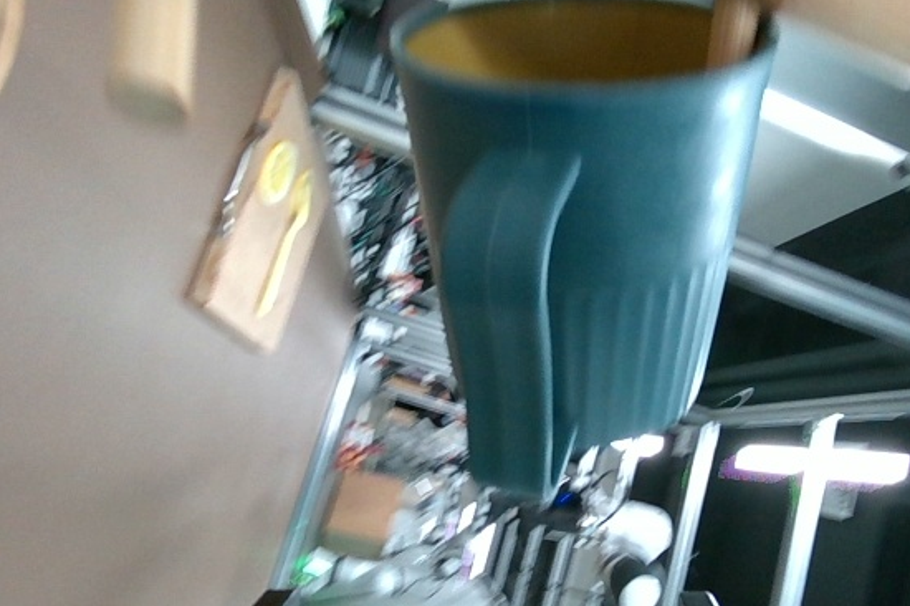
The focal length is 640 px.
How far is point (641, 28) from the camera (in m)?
0.180
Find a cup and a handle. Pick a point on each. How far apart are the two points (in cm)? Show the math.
Cup: pixel (581, 146), depth ≈ 13.7 cm
Handle: pixel (507, 206), depth ≈ 13.4 cm
Gap in the image plane ≈ 2.1 cm
Depth gap = 13.7 − 13.4 = 0.3 cm
Total distance = √(gap in the image plane² + depth gap²) = √(2.1² + 0.3²) = 2.1 cm
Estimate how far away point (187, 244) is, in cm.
51.9
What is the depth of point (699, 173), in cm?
14.6
